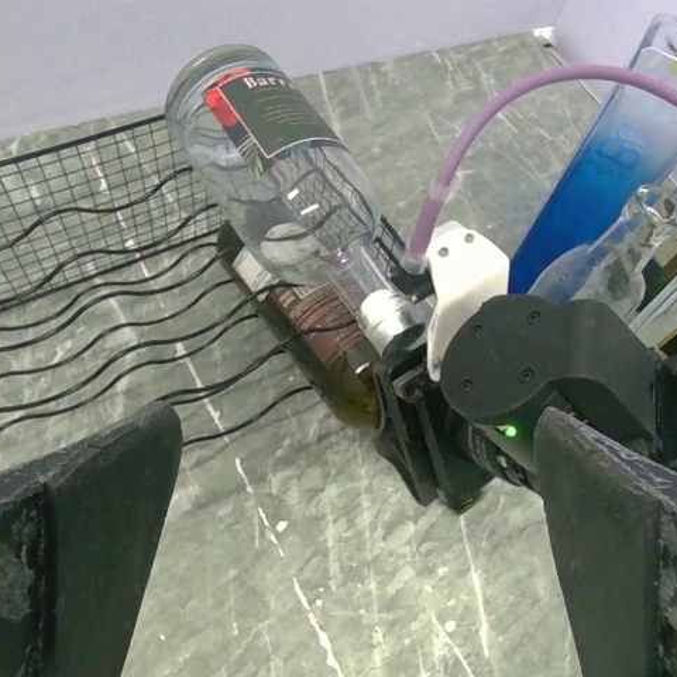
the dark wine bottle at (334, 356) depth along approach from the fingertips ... 18.8 cm
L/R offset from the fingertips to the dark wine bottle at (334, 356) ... Left by 2.9 cm
